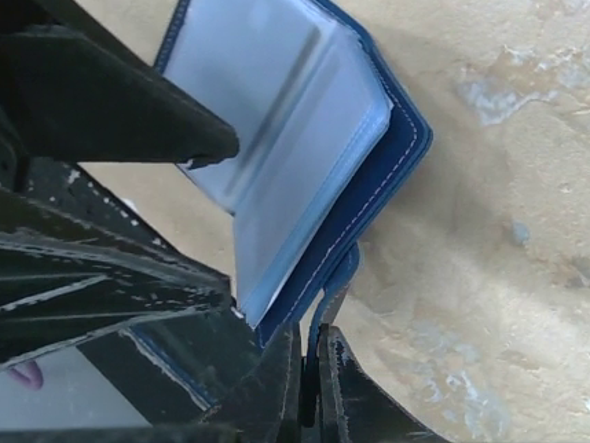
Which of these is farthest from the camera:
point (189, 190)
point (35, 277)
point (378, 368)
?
point (189, 190)

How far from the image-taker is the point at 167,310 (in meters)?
0.16

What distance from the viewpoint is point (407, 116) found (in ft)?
0.50

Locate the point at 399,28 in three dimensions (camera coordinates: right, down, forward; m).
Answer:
(0.038, -0.069, 0.199)

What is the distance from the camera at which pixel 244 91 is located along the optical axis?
9.01 inches

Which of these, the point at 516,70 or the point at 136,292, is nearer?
the point at 136,292

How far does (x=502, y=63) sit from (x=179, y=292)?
12.8cm

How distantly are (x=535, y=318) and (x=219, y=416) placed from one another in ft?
0.48

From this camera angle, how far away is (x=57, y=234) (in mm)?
126

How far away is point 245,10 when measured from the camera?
22.4 centimetres

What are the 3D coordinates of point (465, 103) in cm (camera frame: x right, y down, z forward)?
(6.0, -4.1, 19.1)

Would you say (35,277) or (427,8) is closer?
(35,277)

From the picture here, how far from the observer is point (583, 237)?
177 mm

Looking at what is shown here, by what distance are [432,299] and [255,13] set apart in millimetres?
133

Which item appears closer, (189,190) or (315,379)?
(315,379)

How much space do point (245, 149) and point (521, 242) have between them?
0.12m

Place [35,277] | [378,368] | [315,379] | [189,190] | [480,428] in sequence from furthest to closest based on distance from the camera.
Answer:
[189,190] > [378,368] > [480,428] > [35,277] > [315,379]

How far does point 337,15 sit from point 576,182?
0.348 ft

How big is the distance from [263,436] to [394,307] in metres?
0.16

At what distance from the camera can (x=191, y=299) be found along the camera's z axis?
0.15 meters

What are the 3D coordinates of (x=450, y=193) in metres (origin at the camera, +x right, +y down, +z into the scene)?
(0.057, -0.010, 0.200)

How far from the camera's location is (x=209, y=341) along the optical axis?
0.28m

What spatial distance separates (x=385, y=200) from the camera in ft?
0.51
